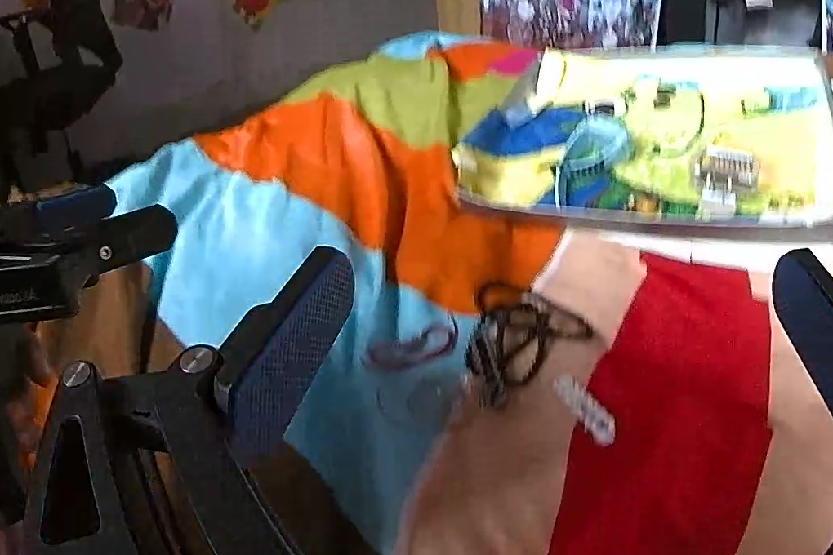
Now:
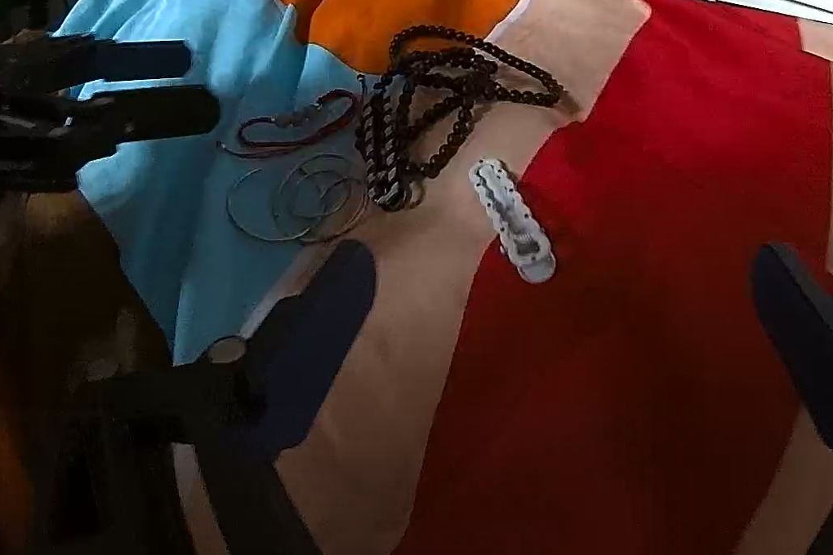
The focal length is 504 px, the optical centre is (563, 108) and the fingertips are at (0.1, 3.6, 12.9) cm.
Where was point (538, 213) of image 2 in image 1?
[602, 405]
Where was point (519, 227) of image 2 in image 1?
[592, 414]
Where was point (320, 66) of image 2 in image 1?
[415, 303]
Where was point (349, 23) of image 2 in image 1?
[428, 270]
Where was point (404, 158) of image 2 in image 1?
[504, 374]
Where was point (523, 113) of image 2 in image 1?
[575, 346]
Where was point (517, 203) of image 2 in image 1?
[589, 400]
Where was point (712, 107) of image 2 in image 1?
[694, 337]
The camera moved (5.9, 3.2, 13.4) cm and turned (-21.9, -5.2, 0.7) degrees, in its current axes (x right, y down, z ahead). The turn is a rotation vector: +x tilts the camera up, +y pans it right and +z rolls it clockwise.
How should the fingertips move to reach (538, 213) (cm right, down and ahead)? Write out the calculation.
Same point in image 1: (602, 405)
Lens distortion: significant, but it mostly cancels in the depth
Corrected for the turn = (602, 405) rotated by (21.9, 5.2, -0.7) degrees = (643, 185)
Parallax in x = 643 - 538 = 105 px
Pixels from centre = 643 - 563 = 80 px
Depth = (focal length * move right - pixels from centre * move ahead) / parallax = (504 * 5.9 - 80 * 13.4) / 105 = (2973.6 - 1072) / 105 = 1901.6 / 105 = 18.1 cm
Right of the camera = (x - centre x) * depth / focal length = (538 - 563) * 18.1 / 504 = -0.9 cm
Down from the camera = (y - centre y) * depth / focal length = (213 - 108) * 18.1 / 504 = 3.8 cm
Offset = (right, down, depth) - fingertips = (-0.9, 3.8, 18.1) - (0.1, 3.6, 12.9) = (-1.0, 0.2, 5.2) cm
Between the fingers? no
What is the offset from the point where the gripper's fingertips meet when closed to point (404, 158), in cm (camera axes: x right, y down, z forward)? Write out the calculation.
Same point in image 1: (504, 374)
Lens distortion: significant, but it mostly cancels in the depth
Corrected for the turn = (504, 374) rotated by (21.9, 5.2, -0.7) degrees = (556, 160)
Parallax in x = 556 - 404 = 152 px
Pixels from centre = 556 - 563 = -7 px
Depth = (focal length * move right - pixels from centre * move ahead) / parallax = (504 * 5.9 - (-7) * 13.4) / 152 = (2973.6 - (-93.8)) / 152 = 3067.4 / 152 = 20.2 cm
Right of the camera ~ -6.6 cm
Down from the camera ~ 2.1 cm
Offset = (right, down, depth) - fingertips = (-6.6, 2.1, 20.2) - (0.1, 3.6, 12.9) = (-6.7, -1.5, 7.3) cm
Between the fingers? no
